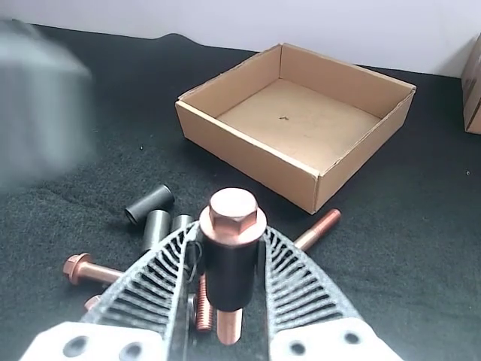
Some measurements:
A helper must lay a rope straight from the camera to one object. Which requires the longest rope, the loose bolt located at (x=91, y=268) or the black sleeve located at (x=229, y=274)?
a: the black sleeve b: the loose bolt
b
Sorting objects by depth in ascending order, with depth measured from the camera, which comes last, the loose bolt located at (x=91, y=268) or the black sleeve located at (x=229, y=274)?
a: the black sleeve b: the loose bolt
b
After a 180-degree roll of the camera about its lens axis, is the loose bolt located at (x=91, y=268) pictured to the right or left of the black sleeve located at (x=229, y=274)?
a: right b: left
a
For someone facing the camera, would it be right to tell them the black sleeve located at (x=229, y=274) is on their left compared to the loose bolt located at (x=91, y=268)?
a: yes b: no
a
